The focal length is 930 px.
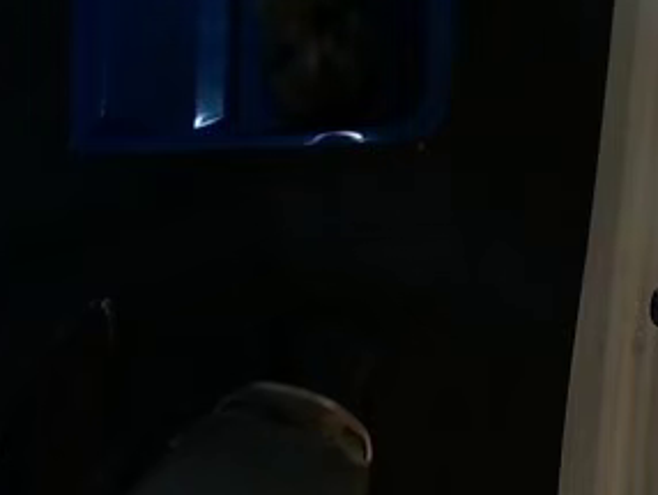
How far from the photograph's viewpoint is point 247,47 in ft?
1.911

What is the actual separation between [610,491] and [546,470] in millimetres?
41

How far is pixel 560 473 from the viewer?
0.604 meters

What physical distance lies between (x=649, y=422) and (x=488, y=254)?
144 millimetres

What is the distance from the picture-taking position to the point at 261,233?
0.599m

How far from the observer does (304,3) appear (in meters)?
0.538

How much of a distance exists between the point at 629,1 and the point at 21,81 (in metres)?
0.401

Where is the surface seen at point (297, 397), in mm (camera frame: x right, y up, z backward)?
(-11, -52, -331)

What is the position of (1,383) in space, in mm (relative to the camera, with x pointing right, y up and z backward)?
(-29, -12, -81)

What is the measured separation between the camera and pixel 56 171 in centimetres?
60.3

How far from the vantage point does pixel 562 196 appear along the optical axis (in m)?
0.598

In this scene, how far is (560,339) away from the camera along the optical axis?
23.58 inches

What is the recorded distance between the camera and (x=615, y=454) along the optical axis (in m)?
0.598

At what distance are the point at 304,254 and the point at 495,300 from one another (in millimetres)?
125

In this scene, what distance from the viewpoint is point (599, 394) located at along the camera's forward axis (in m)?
0.596

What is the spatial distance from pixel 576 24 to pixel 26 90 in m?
0.364

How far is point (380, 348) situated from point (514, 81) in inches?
7.57

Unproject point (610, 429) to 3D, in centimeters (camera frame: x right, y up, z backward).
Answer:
(17.6, -11.3, -59.7)
